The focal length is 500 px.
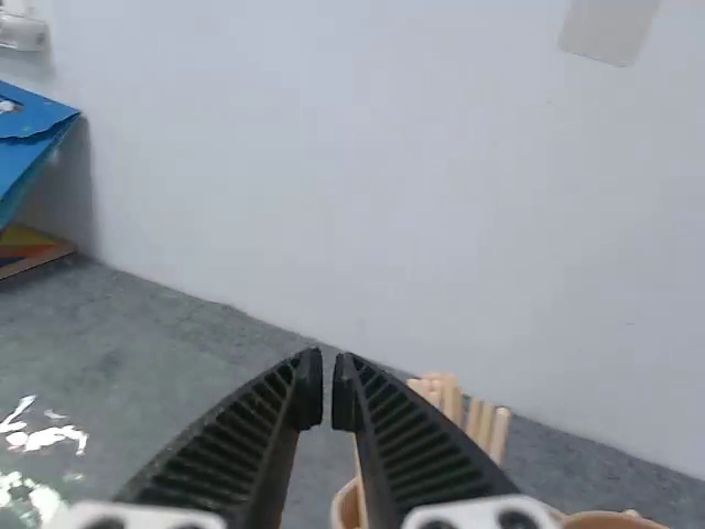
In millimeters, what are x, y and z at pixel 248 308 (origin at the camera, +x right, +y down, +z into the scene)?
(-140, 52, 603)

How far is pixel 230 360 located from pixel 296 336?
8.0 centimetres

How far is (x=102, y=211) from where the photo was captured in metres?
0.63

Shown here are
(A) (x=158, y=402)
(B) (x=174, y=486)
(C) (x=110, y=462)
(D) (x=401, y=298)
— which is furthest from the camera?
(D) (x=401, y=298)

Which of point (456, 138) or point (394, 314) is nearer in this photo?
point (456, 138)

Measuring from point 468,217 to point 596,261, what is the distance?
0.12m

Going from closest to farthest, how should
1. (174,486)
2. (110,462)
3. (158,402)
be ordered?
(174,486) → (110,462) → (158,402)

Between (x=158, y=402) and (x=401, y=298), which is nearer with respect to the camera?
(x=158, y=402)

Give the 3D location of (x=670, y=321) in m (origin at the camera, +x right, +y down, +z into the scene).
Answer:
(0.264, 0.048, 0.429)

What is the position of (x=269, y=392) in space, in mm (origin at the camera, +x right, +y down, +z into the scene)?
(-20, 27, 105)

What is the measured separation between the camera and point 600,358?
1.524 ft

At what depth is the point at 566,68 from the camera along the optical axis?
1.271 ft

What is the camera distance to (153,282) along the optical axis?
579mm

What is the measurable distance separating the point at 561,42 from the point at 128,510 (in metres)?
0.42

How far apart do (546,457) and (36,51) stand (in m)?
0.69

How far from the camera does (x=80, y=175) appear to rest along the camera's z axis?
62.0cm

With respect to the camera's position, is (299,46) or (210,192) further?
(210,192)

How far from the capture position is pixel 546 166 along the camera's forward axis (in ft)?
1.38

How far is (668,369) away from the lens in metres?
0.45

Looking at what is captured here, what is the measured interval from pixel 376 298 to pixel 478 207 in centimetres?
14.9

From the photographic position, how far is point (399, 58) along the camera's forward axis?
0.43 meters

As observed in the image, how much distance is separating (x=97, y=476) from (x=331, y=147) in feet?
1.09

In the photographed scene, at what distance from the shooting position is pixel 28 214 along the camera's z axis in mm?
684
